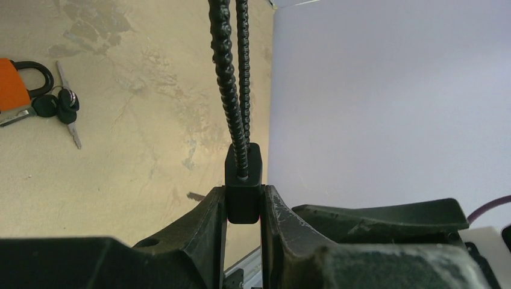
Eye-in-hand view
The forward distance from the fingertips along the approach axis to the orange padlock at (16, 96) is 10.5 cm.
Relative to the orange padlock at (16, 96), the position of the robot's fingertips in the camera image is lower.
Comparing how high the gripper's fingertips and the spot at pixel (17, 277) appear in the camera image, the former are higher.
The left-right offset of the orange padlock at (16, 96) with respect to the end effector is 20.7 cm left.
